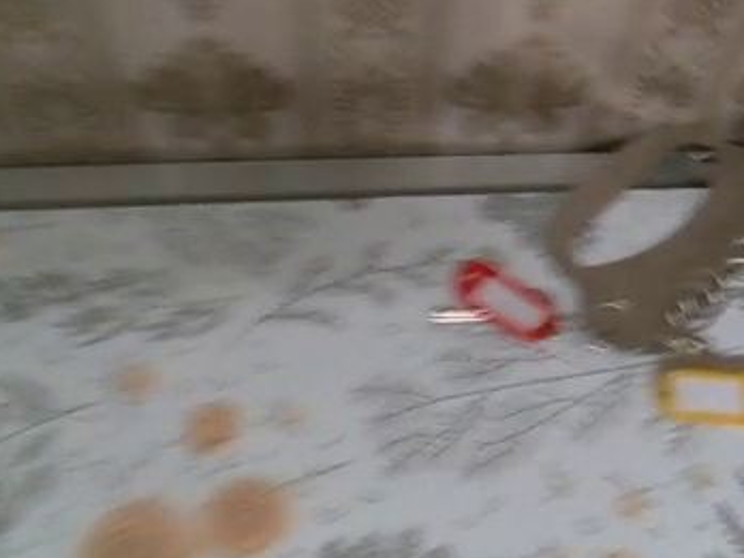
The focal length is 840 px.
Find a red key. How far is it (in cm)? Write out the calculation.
Pixel: (503, 304)
Edges: (453, 289), (556, 310)
Span in the image = √((556 − 453)² + (310 − 289)²) = 105 px
Real span ≈ 4.5 cm
Distance = focal length × real span ÷ span in the image = 840 × 4.5 ÷ 105 = 36.0 cm
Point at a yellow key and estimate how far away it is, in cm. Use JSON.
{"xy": [717, 394], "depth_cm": 34.8}
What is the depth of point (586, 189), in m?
0.396
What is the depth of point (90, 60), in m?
0.353
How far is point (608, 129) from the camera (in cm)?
41.9
